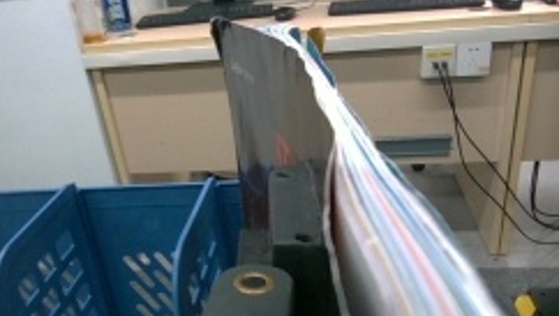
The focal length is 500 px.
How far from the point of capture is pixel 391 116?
54.81 inches

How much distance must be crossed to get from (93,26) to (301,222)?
1.50m

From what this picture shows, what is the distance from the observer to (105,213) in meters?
0.29

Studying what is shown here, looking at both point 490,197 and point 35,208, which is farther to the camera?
point 490,197

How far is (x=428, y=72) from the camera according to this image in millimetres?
1327

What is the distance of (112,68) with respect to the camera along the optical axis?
141.9 cm

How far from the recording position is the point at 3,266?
0.718ft

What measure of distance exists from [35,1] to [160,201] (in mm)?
1307

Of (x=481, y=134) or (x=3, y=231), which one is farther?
(x=481, y=134)

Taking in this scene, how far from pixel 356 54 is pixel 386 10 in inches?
7.93

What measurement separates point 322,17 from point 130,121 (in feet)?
2.10

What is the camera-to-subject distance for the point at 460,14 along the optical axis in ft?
4.33

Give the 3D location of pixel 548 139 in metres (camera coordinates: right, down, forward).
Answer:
(0.749, -0.051, 1.399)

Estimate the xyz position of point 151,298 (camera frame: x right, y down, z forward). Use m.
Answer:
(-0.082, 0.090, 0.317)

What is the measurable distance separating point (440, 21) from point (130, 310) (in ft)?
3.90

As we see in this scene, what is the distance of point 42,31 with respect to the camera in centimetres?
139.2

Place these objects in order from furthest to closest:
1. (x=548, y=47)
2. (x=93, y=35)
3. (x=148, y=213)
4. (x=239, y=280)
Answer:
1. (x=93, y=35)
2. (x=548, y=47)
3. (x=148, y=213)
4. (x=239, y=280)

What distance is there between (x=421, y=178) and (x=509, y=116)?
24.59 inches

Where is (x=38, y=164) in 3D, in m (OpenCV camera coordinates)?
(-0.766, 0.022, 1.578)

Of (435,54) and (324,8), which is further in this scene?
(324,8)

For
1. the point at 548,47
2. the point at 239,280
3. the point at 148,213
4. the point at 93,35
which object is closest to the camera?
the point at 239,280

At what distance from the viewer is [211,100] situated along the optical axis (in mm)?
1426

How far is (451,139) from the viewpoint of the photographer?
1408 mm
